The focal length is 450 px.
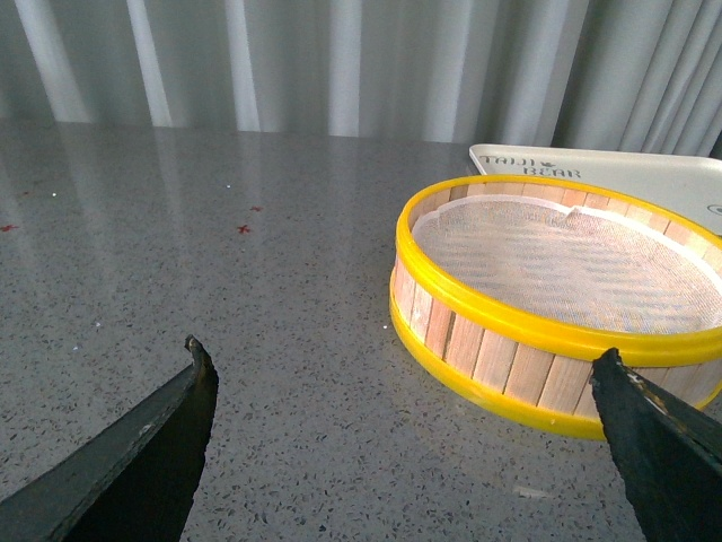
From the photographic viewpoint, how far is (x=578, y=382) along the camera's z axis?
221 mm

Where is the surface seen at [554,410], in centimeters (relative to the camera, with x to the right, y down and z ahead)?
(10.1, 6.9, 23.3)

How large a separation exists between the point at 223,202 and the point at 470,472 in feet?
1.216

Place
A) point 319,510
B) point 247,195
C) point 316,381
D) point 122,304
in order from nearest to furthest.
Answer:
1. point 319,510
2. point 316,381
3. point 122,304
4. point 247,195

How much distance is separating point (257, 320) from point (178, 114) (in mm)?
539

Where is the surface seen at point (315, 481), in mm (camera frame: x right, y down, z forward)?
(-21, 95, 210)

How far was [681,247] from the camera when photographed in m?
0.329

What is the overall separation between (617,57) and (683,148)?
198 millimetres

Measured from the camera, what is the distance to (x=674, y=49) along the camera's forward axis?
0.617 metres

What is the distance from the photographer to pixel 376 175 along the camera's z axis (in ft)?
1.885

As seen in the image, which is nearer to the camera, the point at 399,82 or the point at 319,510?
the point at 319,510

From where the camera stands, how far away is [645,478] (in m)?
0.084

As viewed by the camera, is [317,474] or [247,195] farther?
[247,195]

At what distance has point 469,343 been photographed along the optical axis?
9.49 inches

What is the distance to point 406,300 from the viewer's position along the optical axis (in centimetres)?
28.2

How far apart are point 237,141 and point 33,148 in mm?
273

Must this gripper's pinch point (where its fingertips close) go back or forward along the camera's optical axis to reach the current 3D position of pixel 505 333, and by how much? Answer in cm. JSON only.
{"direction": "forward", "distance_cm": 12.0}

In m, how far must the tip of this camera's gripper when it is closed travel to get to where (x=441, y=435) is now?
0.151

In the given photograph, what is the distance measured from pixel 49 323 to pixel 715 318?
42.8cm

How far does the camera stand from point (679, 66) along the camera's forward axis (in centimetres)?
63.8

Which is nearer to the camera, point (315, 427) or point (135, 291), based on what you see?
point (315, 427)

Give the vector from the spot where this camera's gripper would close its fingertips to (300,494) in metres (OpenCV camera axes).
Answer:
(-0.036, 0.077, 0.103)

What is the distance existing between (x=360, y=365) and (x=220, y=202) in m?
0.282

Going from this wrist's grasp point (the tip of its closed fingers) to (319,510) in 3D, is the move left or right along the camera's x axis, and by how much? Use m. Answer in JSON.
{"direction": "left", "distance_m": 0.027}

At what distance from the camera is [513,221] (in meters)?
0.390

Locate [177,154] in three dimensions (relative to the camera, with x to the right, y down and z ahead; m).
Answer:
(-0.250, -0.170, 0.615)

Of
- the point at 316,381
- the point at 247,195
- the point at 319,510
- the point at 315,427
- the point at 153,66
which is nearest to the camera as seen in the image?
the point at 319,510
